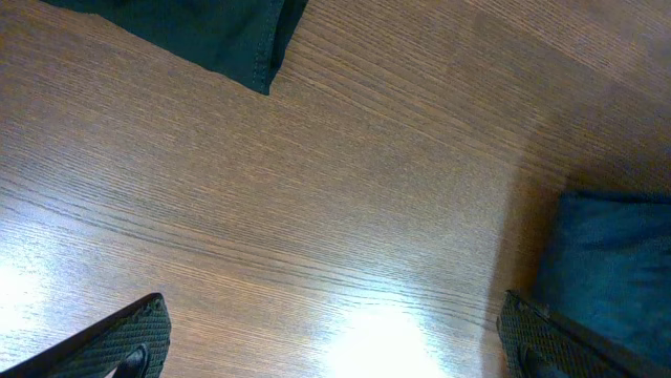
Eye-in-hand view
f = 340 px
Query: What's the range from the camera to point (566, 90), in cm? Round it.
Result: Close to 29 cm.
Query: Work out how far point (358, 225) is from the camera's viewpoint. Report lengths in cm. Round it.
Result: I'd estimate 30 cm.
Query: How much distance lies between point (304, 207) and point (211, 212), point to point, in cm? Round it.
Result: They're about 8 cm apart.
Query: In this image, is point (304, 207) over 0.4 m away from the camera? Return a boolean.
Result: False
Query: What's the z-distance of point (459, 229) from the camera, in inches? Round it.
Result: It's roughly 13 in from the lens.
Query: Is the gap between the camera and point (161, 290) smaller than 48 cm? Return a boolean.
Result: True
